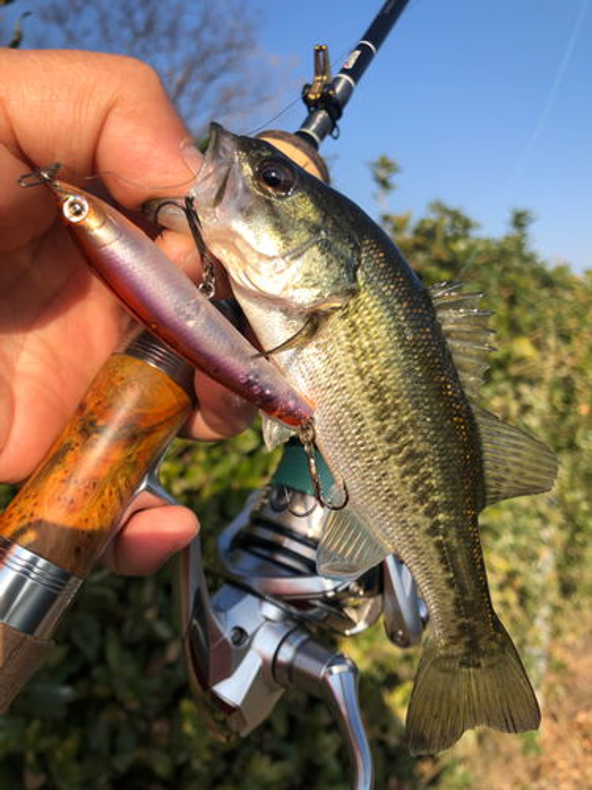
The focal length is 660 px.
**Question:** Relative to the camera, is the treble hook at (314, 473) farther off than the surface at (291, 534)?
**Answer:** no

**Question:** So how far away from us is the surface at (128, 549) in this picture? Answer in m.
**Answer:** Roughly 0.158 meters.

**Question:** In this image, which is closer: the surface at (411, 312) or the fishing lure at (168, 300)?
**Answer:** The fishing lure at (168, 300) is in front.

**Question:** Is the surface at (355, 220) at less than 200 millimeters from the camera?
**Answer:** yes

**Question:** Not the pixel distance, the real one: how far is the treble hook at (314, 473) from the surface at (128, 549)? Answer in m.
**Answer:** Estimated: 0.057 meters.

